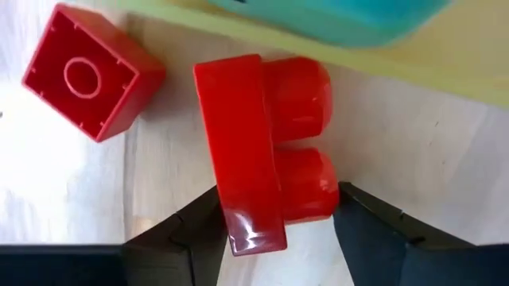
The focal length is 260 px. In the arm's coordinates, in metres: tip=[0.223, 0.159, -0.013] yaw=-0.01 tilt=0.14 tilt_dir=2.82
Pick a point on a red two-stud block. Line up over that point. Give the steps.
Red two-stud block: at (266, 143)
Going straight down, the gripper lands at: (280, 190)
Error right in the image ≈ -0.003 m
Error up in the image ≈ 0.028 m
Image right, in the arm's axes = (cos(yaw), sin(yaw)) = (cos(-0.01), sin(-0.01)) = (1.000, -0.010)
Image up, in the arm's axes = (-sin(yaw), cos(yaw)) = (0.010, 1.000)
Move = error right * image right + error up * image up = -0.003 * (1.000, -0.010) + 0.028 * (0.010, 1.000) = (-0.003, 0.028) m
New position = tip + move = (0.223, 0.159) + (-0.003, 0.028) = (0.220, 0.187) m
Distance to move = sqrt((-0.003)^2 + 0.028^2) = 0.028 m
Lined up to begin with (within 0.02 m)? 0.028 >= 0.02, so no
